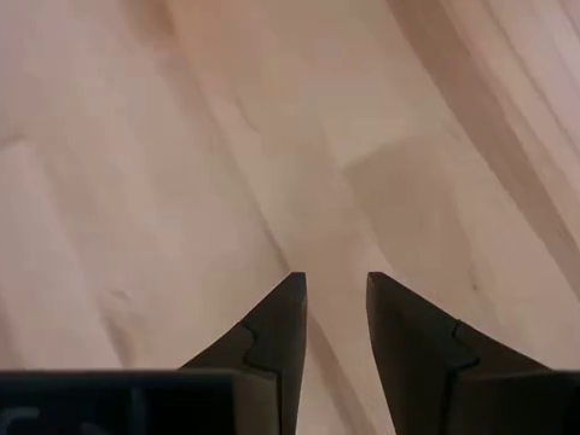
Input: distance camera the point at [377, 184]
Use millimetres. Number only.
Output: 203
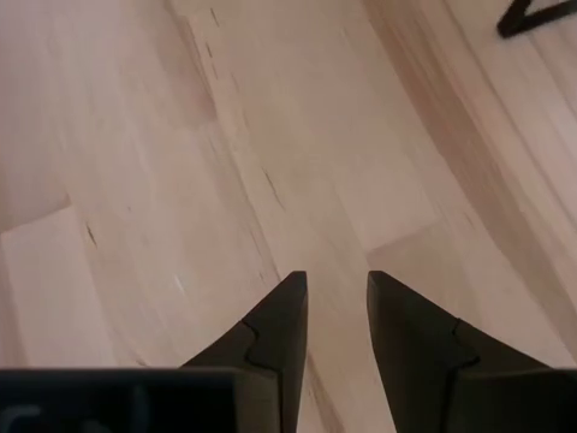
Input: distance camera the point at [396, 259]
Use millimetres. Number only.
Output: 210
